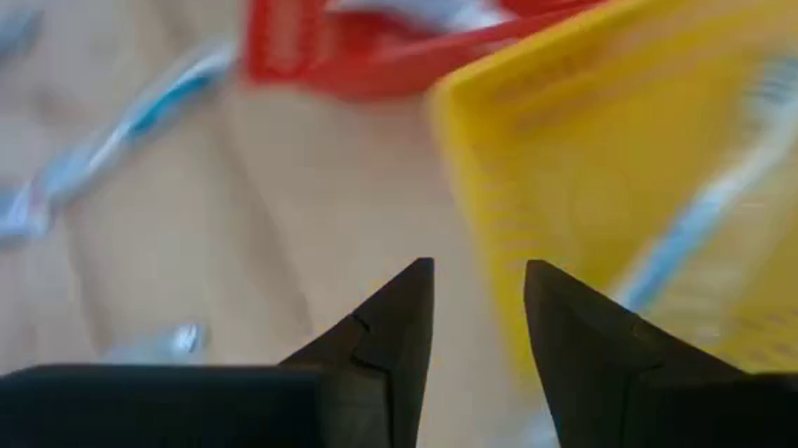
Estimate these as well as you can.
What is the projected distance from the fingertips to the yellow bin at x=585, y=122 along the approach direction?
8.5cm.
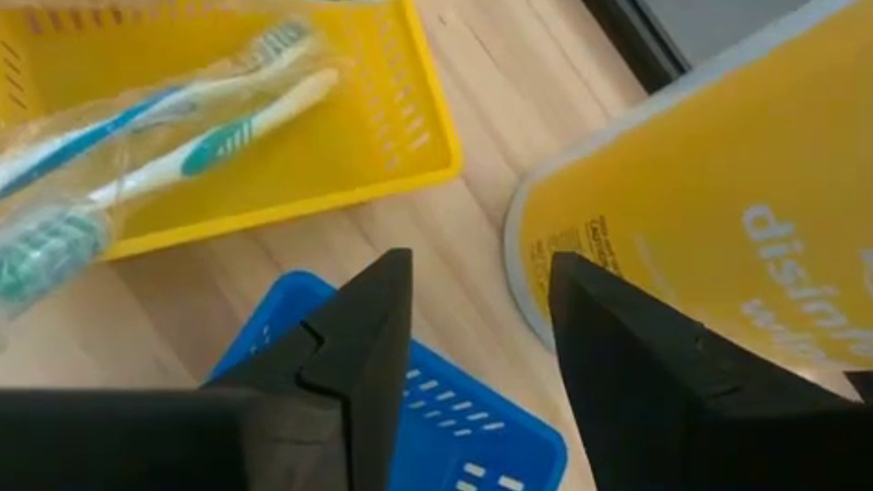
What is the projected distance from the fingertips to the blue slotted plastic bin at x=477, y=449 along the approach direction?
7.9cm.
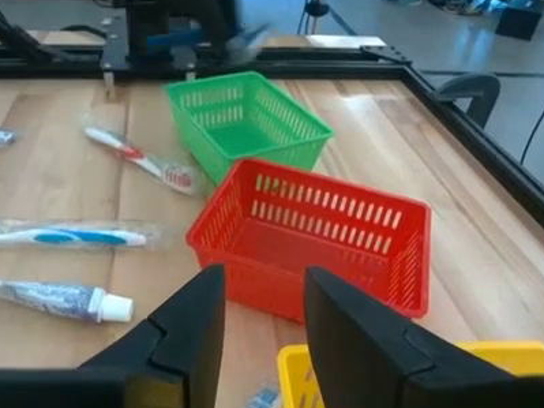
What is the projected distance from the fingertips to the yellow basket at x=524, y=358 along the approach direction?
9.6cm.
